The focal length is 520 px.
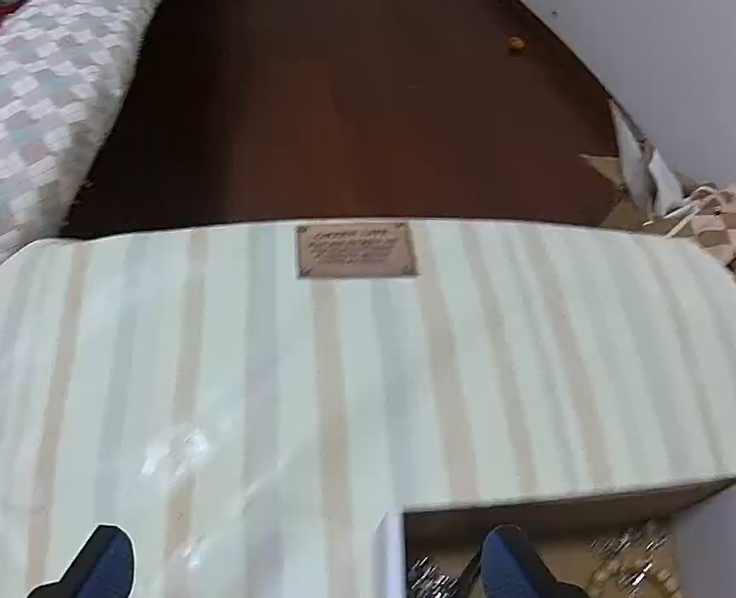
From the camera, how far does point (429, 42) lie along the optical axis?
4.858 feet

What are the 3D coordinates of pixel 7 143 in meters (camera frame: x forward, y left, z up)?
(0.388, 0.325, 0.162)

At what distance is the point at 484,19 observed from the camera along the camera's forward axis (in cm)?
164.5

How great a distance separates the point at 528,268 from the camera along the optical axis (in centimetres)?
34.1

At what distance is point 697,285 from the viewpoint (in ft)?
1.133

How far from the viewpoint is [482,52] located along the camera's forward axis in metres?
1.470

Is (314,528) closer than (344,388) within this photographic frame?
Yes

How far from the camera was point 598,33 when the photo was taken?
1.241 m

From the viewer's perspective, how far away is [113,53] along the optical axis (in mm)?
546

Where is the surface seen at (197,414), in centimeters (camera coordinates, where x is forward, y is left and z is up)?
(26.4, 9.1, -6.1)

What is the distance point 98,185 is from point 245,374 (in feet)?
3.136

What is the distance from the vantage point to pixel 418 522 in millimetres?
189

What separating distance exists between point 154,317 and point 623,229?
74.0 centimetres

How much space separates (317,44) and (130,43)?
0.959 metres

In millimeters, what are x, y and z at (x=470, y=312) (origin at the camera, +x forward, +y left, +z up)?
(316, -63, -7)

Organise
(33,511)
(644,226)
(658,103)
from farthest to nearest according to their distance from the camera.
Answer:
(658,103) > (644,226) > (33,511)

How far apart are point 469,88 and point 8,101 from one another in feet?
3.797

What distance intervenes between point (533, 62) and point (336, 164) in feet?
2.771

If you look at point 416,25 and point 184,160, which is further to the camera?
point 416,25

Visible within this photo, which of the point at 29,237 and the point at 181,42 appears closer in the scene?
the point at 29,237

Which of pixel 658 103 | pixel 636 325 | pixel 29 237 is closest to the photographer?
pixel 636 325

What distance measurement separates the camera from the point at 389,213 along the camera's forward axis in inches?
39.81

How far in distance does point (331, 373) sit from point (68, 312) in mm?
176
